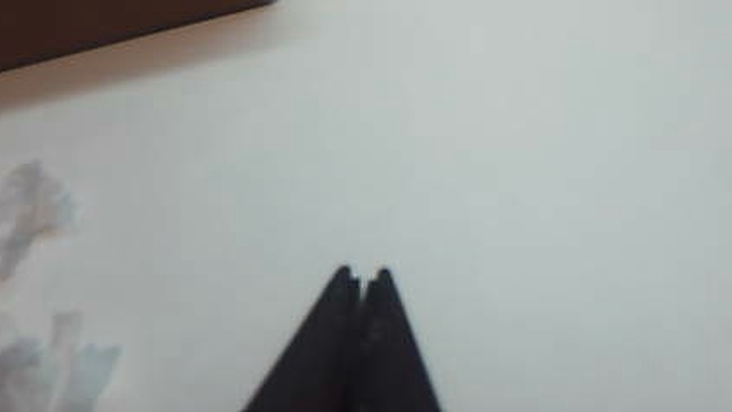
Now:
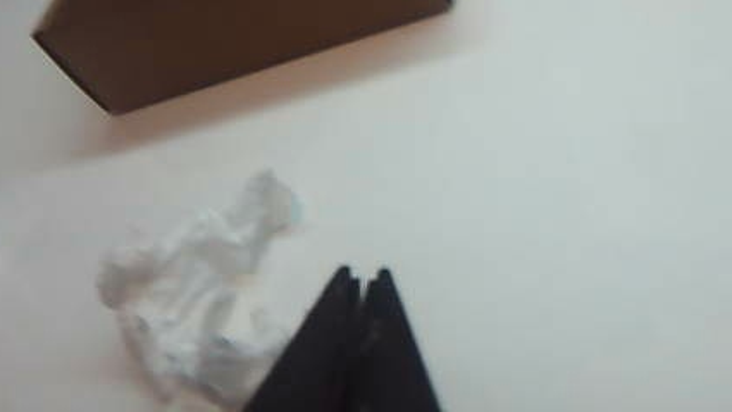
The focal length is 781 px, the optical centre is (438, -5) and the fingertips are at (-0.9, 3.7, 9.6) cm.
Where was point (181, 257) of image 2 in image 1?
out of view
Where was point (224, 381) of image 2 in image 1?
out of view
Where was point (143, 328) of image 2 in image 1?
out of view
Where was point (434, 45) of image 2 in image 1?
[252, 37]
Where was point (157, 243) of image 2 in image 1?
out of view
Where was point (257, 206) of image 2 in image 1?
[18, 202]
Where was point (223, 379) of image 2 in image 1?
out of view
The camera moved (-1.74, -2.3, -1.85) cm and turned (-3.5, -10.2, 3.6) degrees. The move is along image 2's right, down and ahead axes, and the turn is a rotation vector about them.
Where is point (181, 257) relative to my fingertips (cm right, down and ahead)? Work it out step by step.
Same point in image 1: out of view, so can't triangulate
Depth by eye ≈ 29.6 cm
Right of the camera = (x - centre x) * depth / focal length = (181 - 438) * 29.6 / 781 = -9.7 cm
Down from the camera = (y - centre y) * depth / focal length = (257 - (-5)) * 29.6 / 781 = 9.9 cm
From the fingertips = (right, down, depth) - fingertips = (-9.7, 9.9, 29.6) - (-0.9, 3.7, 9.6) = (-8.8, 6.2, 20.0) cm
Between the fingers? no
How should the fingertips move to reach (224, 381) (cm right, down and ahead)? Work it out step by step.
Same point in image 1: out of view, so can't triangulate
Depth by eye ≈ 23.1 cm
Right of the camera = (x - centre x) * depth / focal length = (224 - 438) * 23.1 / 781 = -6.3 cm
Down from the camera = (y - centre y) * depth / focal length = (381 - (-5)) * 23.1 / 781 = 11.4 cm
From the fingertips = (right, down, depth) - fingertips = (-6.3, 11.4, 23.1) - (-0.9, 3.7, 9.6) = (-5.4, 7.7, 13.5) cm
Between the fingers? no
